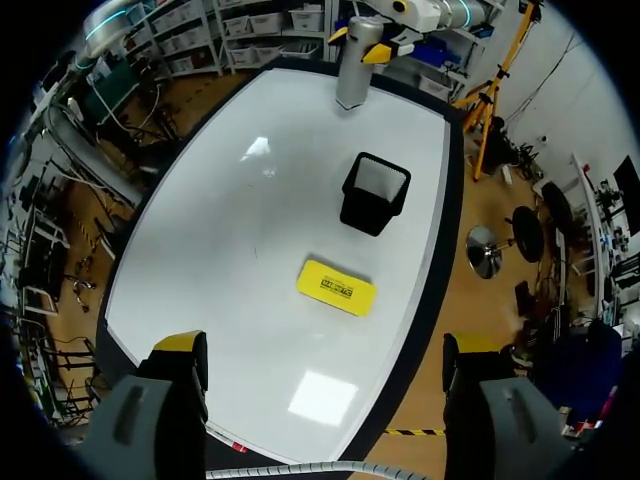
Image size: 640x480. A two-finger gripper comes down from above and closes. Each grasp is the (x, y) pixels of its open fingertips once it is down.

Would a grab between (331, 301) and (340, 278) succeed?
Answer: No

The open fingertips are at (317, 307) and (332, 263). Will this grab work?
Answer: Yes

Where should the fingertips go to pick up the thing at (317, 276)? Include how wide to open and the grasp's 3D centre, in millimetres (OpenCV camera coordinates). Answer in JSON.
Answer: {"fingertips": [[326, 311], [344, 269]], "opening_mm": 69, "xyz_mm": [16, 67, 309]}

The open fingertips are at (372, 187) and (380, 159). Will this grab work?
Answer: Yes

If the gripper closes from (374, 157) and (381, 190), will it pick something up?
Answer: Yes

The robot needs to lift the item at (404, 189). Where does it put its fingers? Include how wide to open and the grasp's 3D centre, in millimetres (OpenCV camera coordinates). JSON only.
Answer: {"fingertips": [[336, 201], [393, 224]], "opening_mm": 90, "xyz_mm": [59, -47, 305]}

